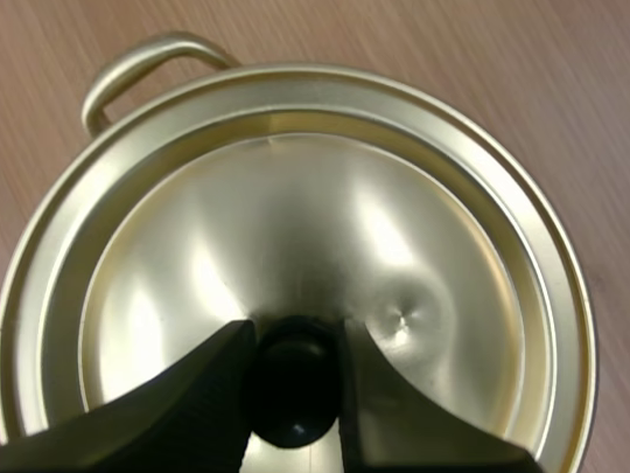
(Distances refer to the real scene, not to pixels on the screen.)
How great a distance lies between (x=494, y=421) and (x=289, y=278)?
0.079m

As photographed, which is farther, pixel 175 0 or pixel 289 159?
pixel 175 0

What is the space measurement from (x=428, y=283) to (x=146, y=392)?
91 mm

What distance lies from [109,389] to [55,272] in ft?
0.134

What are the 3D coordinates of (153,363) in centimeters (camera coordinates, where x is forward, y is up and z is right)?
(15.0, -4.1, -5.2)

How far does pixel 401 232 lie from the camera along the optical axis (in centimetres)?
14.4

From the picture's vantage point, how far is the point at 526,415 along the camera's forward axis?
136mm

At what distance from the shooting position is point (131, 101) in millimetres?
236

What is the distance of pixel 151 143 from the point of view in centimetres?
14.4

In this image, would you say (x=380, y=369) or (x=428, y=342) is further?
(x=428, y=342)

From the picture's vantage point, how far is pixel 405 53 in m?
0.211

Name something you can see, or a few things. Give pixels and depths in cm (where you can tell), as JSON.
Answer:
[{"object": "loop handle", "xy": [149, 57]}, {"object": "black knob", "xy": [294, 403], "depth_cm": 11.5}, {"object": "small dent", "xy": [401, 318], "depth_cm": 14.6}]

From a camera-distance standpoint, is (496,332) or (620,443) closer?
(496,332)

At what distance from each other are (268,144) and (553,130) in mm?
135

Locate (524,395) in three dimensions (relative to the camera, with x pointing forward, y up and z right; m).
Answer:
(0.137, -0.049, 0.065)

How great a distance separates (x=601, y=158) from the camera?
19.4 centimetres

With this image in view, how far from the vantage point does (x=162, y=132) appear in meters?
0.144

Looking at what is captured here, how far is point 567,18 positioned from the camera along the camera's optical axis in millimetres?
197
